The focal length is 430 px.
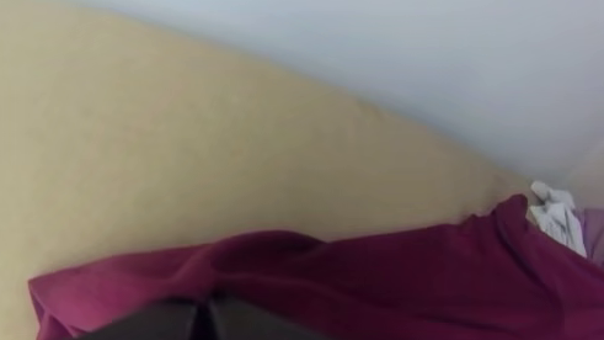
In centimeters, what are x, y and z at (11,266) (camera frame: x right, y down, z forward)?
(-14.5, 4.9, 17.5)

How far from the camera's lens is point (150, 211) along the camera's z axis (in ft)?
0.813

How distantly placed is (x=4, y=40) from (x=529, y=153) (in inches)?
40.65

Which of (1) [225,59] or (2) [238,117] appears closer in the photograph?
(2) [238,117]

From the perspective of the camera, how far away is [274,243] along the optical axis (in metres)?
0.277

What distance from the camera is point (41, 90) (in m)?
0.251

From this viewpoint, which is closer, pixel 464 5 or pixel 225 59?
pixel 225 59

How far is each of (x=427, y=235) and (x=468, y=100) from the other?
1.397ft

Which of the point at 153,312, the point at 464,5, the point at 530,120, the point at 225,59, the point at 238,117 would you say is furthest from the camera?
the point at 530,120

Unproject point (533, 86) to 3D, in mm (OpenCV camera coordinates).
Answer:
(467, -163, 741)

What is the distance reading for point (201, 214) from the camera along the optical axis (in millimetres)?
269

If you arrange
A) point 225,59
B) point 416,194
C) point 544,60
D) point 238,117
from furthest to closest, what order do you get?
point 544,60 > point 416,194 > point 225,59 > point 238,117

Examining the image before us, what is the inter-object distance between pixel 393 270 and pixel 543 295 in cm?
24.4

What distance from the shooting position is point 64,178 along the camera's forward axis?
225mm

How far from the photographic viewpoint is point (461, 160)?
1.968 feet

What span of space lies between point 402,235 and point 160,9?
379 mm

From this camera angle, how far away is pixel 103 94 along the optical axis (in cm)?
28.3

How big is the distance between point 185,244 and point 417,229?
24.3 centimetres

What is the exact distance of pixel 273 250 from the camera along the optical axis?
0.274 m

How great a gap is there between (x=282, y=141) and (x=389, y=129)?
189 millimetres

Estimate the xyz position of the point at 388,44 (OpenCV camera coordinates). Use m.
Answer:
(0.133, -0.182, 0.602)

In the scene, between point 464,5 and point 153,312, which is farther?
point 464,5

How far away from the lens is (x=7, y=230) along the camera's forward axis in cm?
18.4
